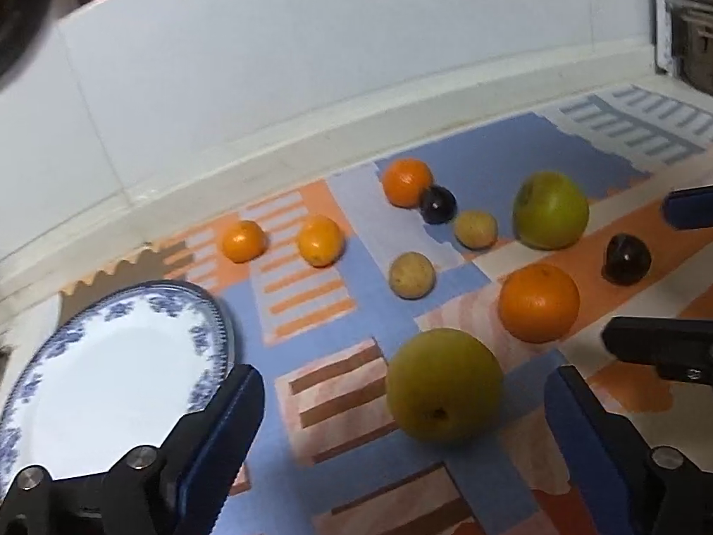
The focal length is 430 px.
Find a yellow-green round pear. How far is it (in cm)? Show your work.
Location: (444, 385)
Edge pixels: (385, 383), (503, 389)
Size in pixels = √((503 - 385)² + (389 - 383)²) = 118 px
True size ≈ 4.7 cm
Depth = focal length × true size / size in pixels = 430 × 4.7 / 118 = 17.1 cm
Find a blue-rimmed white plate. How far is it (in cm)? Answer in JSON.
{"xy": [56, 383], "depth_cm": 23.7}
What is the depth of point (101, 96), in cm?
30.5
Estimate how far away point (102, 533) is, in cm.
5.6
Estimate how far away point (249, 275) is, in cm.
30.5
